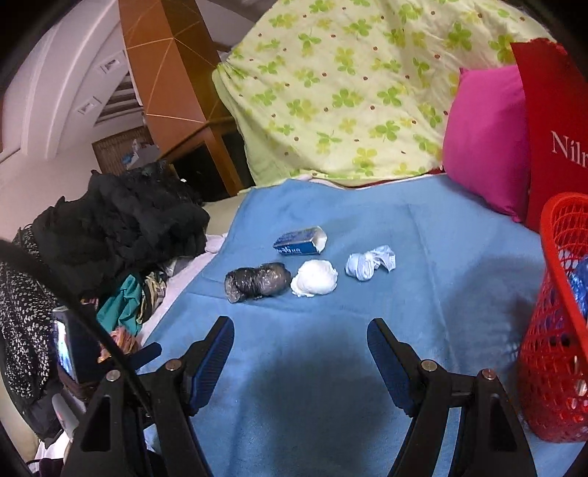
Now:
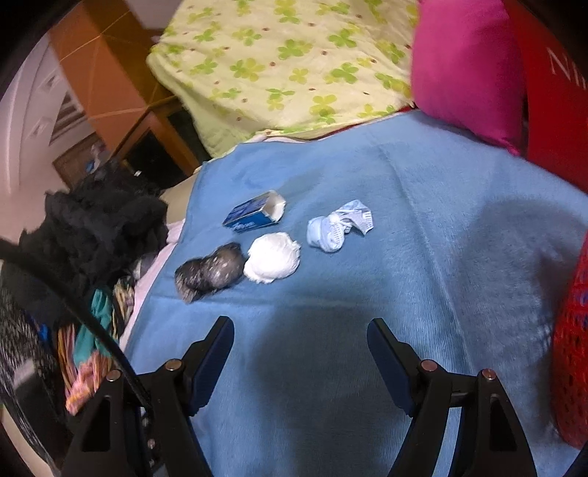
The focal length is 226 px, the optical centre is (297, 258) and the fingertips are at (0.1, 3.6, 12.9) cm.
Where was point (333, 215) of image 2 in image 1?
[368, 253]
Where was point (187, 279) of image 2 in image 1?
[239, 282]
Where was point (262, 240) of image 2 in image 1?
[311, 263]
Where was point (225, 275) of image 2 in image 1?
[274, 285]
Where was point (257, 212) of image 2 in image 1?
[306, 242]
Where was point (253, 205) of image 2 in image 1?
[302, 235]
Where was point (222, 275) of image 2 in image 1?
[272, 285]
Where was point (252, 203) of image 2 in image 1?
[301, 234]
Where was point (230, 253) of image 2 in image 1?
[280, 269]
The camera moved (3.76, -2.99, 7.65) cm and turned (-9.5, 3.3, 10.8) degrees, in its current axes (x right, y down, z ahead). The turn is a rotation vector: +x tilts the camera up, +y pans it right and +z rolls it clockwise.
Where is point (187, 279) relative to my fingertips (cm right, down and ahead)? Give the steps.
Match in image 1: (239, 282)
Lens distortion: too large to triangulate
Depth ≈ 28.9 cm
Right of the camera ≈ -15.3 cm
Down from the camera ≈ 2.9 cm
Offset = (right, down, depth) - fingertips = (-15.3, 2.9, 28.9) - (0.1, 3.6, 12.9) = (-15.4, -0.7, 16.0) cm
Is that point where the fingertips would close? no
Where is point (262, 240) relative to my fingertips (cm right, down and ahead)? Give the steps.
Match in image 1: (311, 263)
Lens distortion: small
With the camera's turn undone = (311, 263) rotated by (9.5, -3.3, -10.8) degrees = (295, 224)
Disparity in x = 295 - 262 = 33 px
Pixels from centre = 295 - 297 = -2 px
Depth = (focal length · move right - pixels from centre · move ahead) / disparity = (226 · 3.76 - (-2) · 7.65) / 33 = (849.76 - (-15.3)) / 33 = 865.06 / 33 = 26.2 cm
Right of the camera = (x - centre x) · depth / focal length = (262 - 297) · 26.2 / 226 = -4.1 cm
Down from the camera = (y - centre y) · depth / focal length = (240 - 258) · 26.2 / 226 = -2.1 cm
Offset = (right, down, depth) - fingertips = (-4.1, -2.1, 26.2) - (0.1, 3.6, 12.9) = (-4.2, -5.7, 13.3) cm
Is that point where the fingertips would close? no
